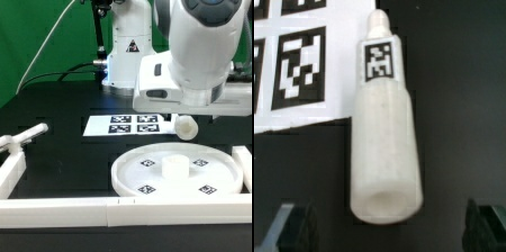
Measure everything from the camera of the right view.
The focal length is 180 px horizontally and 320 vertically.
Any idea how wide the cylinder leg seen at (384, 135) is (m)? 0.039
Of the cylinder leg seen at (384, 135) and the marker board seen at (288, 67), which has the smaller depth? cylinder leg
